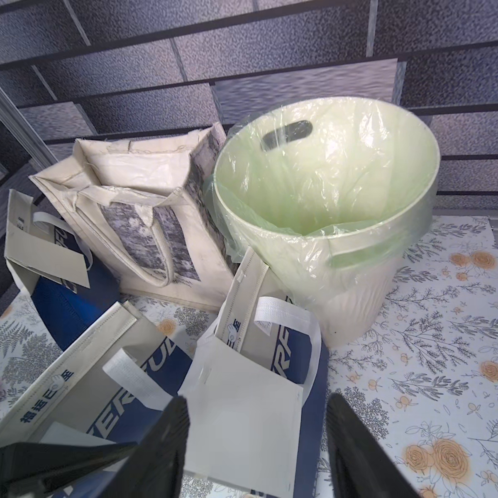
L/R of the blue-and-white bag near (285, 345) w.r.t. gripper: right
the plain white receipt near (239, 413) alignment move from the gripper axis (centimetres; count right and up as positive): [-1.3, -13.8]
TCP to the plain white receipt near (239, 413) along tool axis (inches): 3.7
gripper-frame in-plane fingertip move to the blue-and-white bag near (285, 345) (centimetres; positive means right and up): [3.5, -14.7]
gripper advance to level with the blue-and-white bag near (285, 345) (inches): 7.1
